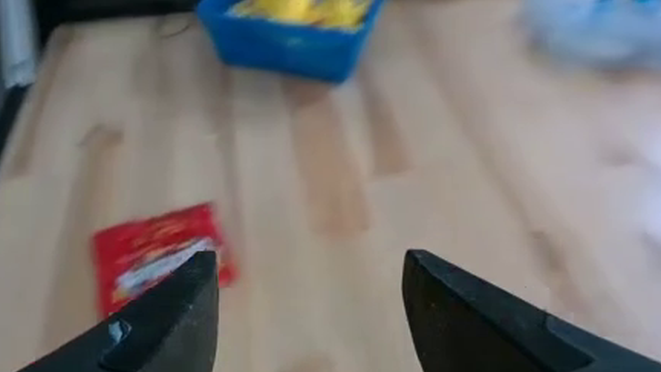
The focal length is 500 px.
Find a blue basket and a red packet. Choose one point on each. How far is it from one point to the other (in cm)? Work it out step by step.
Blue basket: pixel (305, 51), depth ≈ 42.8 cm
Red packet: pixel (143, 248), depth ≈ 32.1 cm
Difference in the image plane ≈ 19.2 cm
Depth difference = 42.8 - 32.1 = 10.7 cm
Straight-line distance = √(difference in the image plane² + depth difference²) = √(19.2² + 10.7²) = 22.0 cm
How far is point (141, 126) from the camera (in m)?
0.416
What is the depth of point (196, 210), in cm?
34.4
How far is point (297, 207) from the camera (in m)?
0.347
